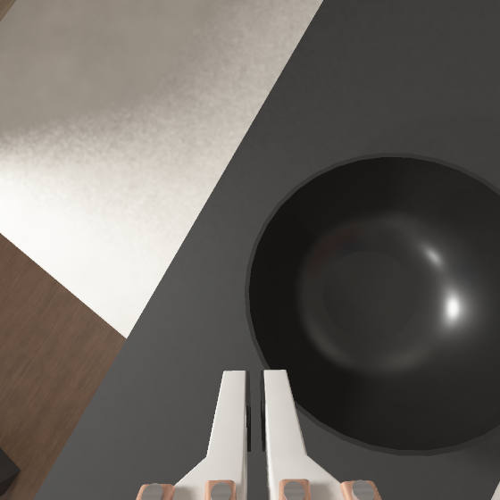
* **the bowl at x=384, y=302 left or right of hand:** Right.
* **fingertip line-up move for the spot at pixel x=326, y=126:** Right by 3 inches, up by 4 inches.
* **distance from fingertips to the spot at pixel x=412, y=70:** 13 inches.
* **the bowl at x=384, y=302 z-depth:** 10 inches.
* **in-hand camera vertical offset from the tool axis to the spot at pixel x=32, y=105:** Up by 5 inches.
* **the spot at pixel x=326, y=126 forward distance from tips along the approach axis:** 9 inches.
